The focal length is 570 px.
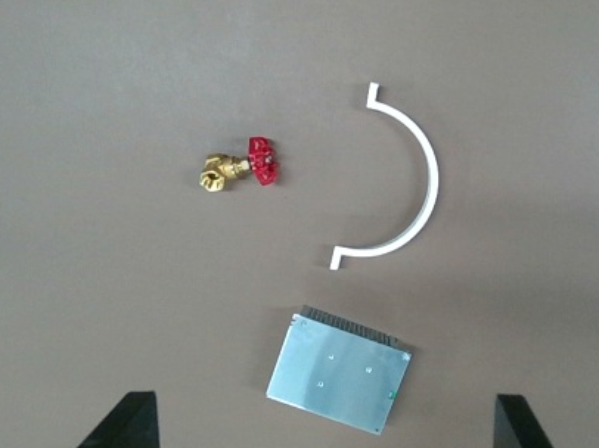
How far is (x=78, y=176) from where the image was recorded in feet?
2.120

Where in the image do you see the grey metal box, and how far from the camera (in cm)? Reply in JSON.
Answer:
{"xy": [338, 369], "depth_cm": 60.5}

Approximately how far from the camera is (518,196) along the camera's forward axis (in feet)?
1.930

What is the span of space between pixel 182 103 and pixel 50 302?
27.0 cm

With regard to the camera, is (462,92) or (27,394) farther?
(27,394)

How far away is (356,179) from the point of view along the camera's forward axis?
0.608 meters

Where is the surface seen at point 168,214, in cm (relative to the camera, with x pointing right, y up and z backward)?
(-14.0, 1.1, -64.0)

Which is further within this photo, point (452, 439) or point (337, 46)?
point (452, 439)

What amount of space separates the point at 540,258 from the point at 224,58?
1.308 feet

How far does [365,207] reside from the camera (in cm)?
61.1

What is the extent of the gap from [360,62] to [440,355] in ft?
1.085

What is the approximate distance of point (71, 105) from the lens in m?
0.634

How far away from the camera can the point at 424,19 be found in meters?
0.572

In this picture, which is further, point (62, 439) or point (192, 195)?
point (62, 439)

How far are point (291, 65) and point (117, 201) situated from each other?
240 mm

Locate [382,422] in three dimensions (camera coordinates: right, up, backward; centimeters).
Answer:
(9.0, -21.1, -60.8)

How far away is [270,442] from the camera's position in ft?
2.190

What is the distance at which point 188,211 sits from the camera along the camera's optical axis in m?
0.637
